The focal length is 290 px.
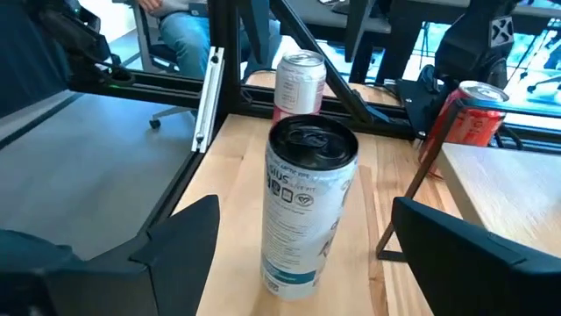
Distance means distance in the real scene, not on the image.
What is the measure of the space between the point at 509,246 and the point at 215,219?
0.09 m

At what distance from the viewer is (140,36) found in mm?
1460

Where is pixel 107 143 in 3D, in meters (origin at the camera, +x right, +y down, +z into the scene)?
(-1.037, -0.082, 1.637)

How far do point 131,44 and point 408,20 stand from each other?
2758 millimetres

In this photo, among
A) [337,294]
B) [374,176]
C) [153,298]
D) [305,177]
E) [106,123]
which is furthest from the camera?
[106,123]

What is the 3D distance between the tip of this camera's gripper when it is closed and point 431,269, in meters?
0.04

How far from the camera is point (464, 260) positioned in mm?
71

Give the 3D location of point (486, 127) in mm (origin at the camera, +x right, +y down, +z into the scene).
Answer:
(232, -35, 325)

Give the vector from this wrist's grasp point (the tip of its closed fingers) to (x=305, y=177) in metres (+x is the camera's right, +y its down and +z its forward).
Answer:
(0.000, -0.008, 0.044)

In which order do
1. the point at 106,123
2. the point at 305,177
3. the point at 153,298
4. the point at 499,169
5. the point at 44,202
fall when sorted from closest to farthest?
the point at 153,298 → the point at 305,177 → the point at 499,169 → the point at 44,202 → the point at 106,123

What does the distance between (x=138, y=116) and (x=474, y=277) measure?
6.863 ft

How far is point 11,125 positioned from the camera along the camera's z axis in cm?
168.6

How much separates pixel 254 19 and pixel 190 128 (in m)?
1.71

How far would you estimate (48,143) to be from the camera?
5.251 feet

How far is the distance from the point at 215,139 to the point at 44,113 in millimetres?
2008

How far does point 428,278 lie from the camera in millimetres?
85

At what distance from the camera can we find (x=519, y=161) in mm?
185

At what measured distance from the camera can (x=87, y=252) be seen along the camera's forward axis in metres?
1.12

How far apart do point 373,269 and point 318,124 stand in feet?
0.59

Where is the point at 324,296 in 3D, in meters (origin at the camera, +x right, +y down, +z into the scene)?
(0.035, 0.124, 0.254)

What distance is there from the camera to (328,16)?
0.77m

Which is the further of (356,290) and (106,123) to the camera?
(106,123)

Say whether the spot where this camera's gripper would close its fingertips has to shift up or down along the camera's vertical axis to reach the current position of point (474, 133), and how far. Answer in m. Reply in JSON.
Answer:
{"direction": "up", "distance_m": 0.046}

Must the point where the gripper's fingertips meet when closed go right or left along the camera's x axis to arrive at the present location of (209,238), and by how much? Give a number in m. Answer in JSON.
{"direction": "left", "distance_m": 0.036}

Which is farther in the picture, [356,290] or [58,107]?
[58,107]

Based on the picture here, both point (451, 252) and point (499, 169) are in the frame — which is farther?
point (499, 169)

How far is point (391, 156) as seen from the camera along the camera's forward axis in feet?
1.37
